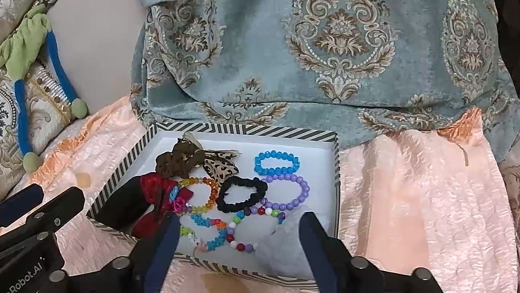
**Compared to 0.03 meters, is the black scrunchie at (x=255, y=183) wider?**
yep

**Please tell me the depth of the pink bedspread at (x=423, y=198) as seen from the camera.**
about 24.6 centimeters

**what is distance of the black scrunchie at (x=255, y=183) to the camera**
about 30.6 centimeters

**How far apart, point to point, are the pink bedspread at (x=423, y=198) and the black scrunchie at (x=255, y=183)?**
about 24.6 centimeters

